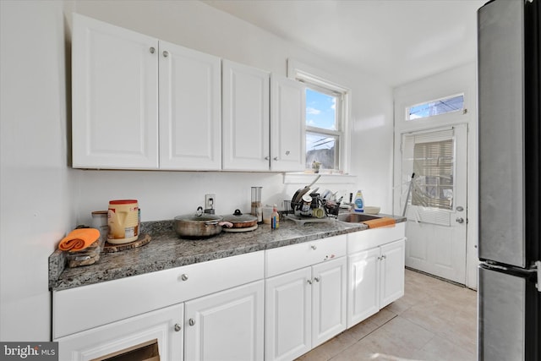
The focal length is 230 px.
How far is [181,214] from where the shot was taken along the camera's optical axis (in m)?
1.75

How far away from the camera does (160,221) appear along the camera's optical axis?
165 cm

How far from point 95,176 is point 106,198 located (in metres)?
0.15

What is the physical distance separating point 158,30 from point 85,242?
1.55m

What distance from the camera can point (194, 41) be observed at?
1.83 m

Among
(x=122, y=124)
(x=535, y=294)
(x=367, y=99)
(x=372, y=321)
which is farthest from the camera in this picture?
(x=367, y=99)

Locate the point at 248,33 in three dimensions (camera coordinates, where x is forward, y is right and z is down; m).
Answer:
(2.11, -0.21, -1.36)

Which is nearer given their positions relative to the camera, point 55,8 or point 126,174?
point 55,8

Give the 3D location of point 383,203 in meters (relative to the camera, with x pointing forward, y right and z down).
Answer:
(3.41, 1.69, 0.34)

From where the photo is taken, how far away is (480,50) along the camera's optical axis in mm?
503

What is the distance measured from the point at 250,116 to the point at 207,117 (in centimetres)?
35

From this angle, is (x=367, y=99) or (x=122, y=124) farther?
(x=367, y=99)

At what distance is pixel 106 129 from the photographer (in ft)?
4.01

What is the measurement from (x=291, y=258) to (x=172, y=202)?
0.97m

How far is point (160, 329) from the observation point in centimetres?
106

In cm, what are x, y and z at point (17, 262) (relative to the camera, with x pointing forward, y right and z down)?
(60, -66, 21)

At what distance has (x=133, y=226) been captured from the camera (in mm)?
1283

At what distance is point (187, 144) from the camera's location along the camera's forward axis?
4.82 feet

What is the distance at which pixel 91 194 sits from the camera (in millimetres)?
1451

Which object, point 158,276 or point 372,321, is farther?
point 372,321

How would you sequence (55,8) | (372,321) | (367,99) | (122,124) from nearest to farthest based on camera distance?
(55,8), (122,124), (372,321), (367,99)

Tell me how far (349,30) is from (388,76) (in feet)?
4.39

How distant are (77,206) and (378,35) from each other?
2910 mm
